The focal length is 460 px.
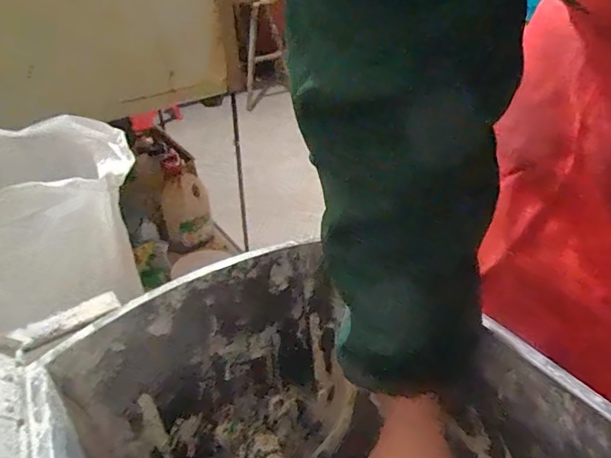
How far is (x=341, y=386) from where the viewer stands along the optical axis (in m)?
0.590

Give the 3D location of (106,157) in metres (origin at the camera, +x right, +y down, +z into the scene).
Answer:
(-0.340, -0.121, 0.758)

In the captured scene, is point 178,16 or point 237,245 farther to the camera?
point 237,245

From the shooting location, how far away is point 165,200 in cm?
132.8

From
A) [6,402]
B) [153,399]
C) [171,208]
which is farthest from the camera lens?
[171,208]

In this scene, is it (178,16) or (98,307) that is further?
(178,16)

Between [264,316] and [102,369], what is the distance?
15.9cm

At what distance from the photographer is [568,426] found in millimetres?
319

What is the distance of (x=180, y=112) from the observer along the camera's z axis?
4.512ft

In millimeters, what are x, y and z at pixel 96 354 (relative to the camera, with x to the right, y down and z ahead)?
(-178, 106, 376)

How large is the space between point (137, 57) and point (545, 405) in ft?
3.288

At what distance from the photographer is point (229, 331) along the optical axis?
449mm

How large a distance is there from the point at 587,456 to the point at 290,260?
27.1cm

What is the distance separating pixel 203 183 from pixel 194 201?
79 millimetres

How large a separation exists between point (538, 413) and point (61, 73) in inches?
37.39

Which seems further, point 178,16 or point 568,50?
point 178,16

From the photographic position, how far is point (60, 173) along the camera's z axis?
737 mm

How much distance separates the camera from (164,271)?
1.270m

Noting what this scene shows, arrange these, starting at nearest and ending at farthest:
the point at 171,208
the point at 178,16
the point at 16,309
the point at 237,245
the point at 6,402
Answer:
the point at 6,402 → the point at 16,309 → the point at 178,16 → the point at 171,208 → the point at 237,245

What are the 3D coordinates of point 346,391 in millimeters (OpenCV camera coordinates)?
(52, 211, 593)

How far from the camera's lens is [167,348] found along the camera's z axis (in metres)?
0.417

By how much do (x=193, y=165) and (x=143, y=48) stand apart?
46.3 centimetres

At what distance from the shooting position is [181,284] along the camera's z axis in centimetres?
39.1
